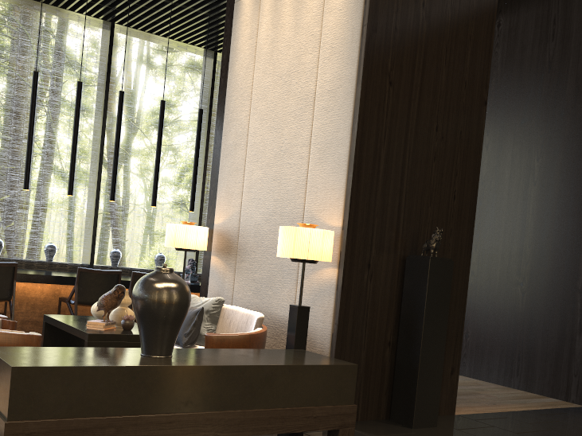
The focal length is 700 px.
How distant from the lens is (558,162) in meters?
7.04

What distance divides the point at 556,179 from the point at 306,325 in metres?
3.60

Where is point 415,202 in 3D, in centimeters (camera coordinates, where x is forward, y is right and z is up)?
(518, 92, 11)

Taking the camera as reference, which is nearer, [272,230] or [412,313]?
[412,313]

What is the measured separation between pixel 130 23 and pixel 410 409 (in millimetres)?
6736

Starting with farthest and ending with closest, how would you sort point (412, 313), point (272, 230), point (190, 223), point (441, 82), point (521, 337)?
1. point (521, 337)
2. point (190, 223)
3. point (272, 230)
4. point (441, 82)
5. point (412, 313)

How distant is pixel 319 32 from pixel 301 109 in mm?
578

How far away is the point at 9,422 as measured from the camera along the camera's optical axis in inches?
118

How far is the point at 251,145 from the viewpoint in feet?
20.0

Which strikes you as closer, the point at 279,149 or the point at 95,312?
the point at 95,312

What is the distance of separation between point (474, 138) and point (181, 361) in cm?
308

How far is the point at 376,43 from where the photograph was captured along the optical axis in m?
4.96

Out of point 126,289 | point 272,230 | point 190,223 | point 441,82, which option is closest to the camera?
point 441,82

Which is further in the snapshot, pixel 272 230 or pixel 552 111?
pixel 552 111

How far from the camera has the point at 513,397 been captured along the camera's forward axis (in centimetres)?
656

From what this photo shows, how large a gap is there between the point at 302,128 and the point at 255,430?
101 inches

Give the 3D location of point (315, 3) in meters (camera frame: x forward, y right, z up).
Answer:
(5.51, 0.19, 1.62)

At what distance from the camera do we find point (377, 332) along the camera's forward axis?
4.98m

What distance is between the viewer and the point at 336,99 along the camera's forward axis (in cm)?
515

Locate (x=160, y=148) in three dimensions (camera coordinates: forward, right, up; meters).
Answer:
(8.50, -1.55, 0.82)

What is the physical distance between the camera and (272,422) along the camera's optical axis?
12.3 ft

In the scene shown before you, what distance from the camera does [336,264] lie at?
4917 millimetres

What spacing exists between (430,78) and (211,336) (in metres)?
2.45
